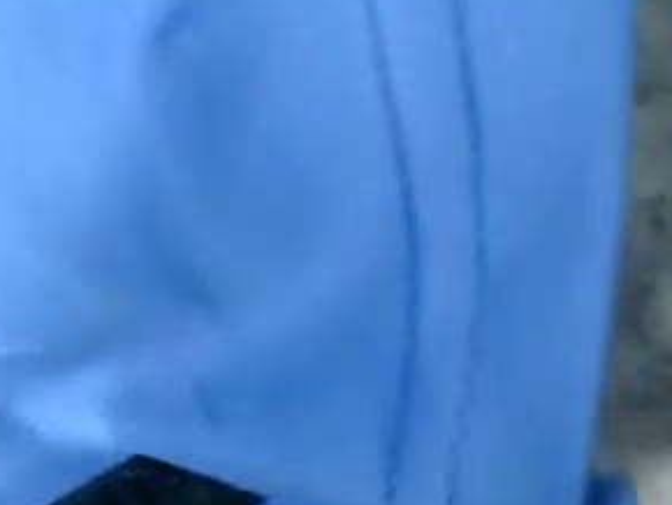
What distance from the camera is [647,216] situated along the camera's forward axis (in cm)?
9.8

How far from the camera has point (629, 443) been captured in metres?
0.111

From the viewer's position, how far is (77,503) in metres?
0.109

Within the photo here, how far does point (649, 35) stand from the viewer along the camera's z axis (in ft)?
0.294

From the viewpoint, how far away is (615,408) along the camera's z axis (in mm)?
109

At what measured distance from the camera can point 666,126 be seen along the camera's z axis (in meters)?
0.093

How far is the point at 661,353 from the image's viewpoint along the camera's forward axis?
0.105 meters
